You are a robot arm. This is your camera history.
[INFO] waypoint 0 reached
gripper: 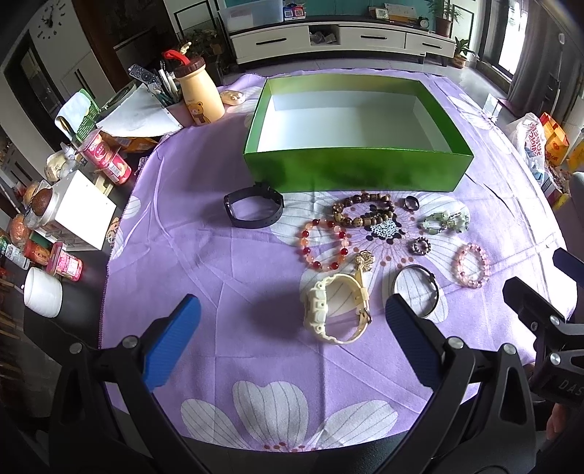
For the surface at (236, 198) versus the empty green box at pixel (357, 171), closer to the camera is the empty green box at pixel (357, 171).
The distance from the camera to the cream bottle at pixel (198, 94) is 34 cm.
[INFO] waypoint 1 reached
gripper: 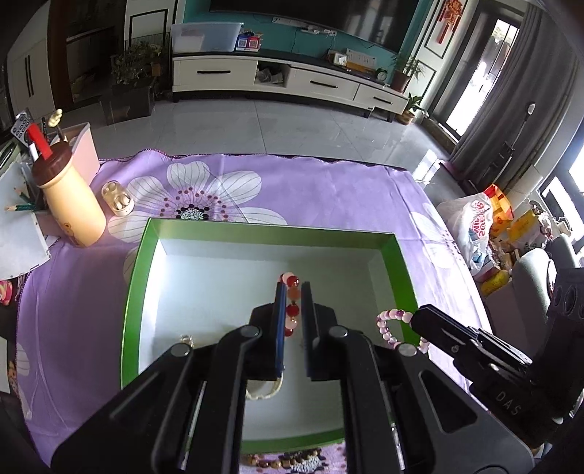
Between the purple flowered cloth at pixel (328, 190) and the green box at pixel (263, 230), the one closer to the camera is the green box.
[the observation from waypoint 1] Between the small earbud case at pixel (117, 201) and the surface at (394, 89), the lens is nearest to the small earbud case at pixel (117, 201).
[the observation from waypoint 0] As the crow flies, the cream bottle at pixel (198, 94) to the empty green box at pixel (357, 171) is 33 cm.
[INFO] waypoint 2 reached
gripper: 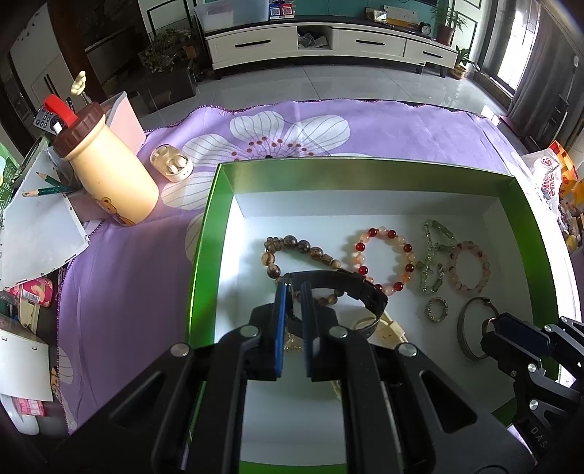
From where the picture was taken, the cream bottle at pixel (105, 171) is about 15 cm away.
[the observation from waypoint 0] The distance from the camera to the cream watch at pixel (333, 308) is 21 cm.
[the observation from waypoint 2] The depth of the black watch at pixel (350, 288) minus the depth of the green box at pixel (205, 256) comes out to 3 cm.
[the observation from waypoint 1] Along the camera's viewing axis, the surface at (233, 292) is 24 cm out.
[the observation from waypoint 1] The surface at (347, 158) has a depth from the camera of 131 cm.
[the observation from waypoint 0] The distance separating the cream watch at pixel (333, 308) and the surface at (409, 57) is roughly 228 cm.
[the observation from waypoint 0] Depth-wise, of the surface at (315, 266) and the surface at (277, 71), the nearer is the surface at (315, 266).
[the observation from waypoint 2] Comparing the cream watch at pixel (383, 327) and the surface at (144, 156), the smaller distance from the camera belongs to the cream watch at pixel (383, 327).
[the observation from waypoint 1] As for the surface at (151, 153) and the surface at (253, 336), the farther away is the surface at (151, 153).
